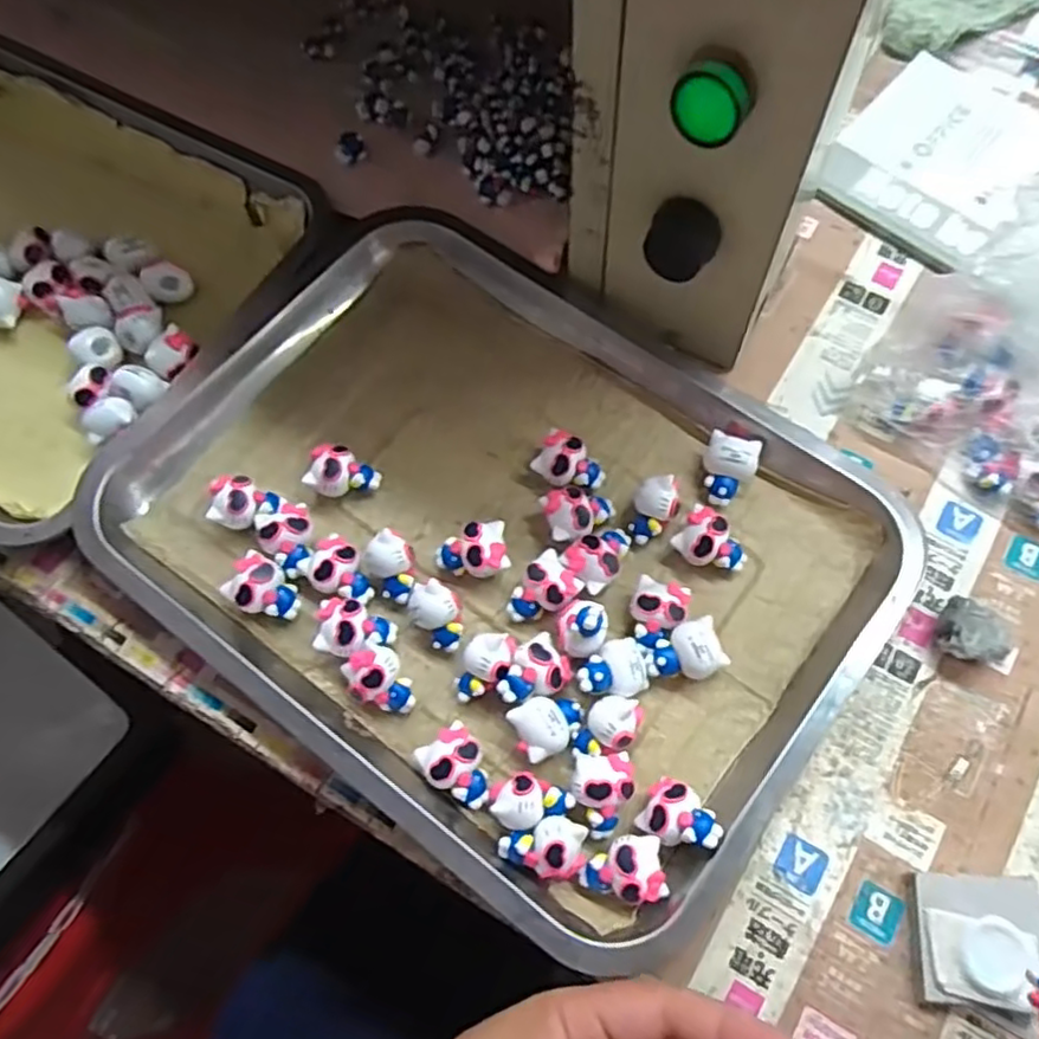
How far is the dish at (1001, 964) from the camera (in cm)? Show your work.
Opposite edges: (964, 935), (1038, 973)
Actual size ≈ 3.4 cm
Size in pixels = √((1038 - 964)² + (973 - 935)²) = 83 px
Focal length ≈ 730 px
Distance from the camera = focal length · actual size / size in pixels = 730 · 3.4 / 83 = 29.9 cm
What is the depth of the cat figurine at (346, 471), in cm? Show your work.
Opposite edges: (301, 477), (381, 477)
Actual size ≈ 4.0 cm
Size in pixels = 381 - 301 = 80 px
Distance from the camera = focal length · actual size / size in pixels = 730 · 4.0 / 80 = 36.5 cm
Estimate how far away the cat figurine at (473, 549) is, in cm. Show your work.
Opposite edges: (435, 561), (510, 561)
Actual size ≈ 3.6 cm
Size in pixels = 510 - 435 = 75 px
Distance from the camera = focal length · actual size / size in pixels = 730 · 3.6 / 75 = 35.0 cm
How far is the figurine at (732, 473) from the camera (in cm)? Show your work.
Opposite edges: (721, 429), (721, 507)
Actual size ≈ 3.9 cm
Size in pixels = 507 - 429 = 78 px
Distance from the camera = focal length · actual size / size in pixels = 730 · 3.9 / 78 = 36.5 cm
